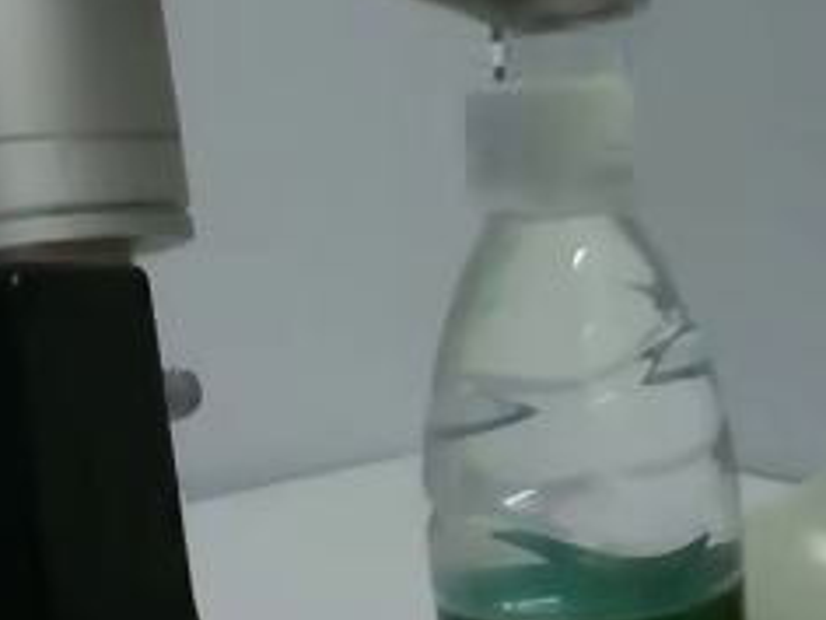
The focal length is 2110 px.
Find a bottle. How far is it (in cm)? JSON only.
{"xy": [579, 467], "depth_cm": 38.0}
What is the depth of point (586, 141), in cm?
38.8
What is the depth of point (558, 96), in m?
0.386
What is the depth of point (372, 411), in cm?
94.1
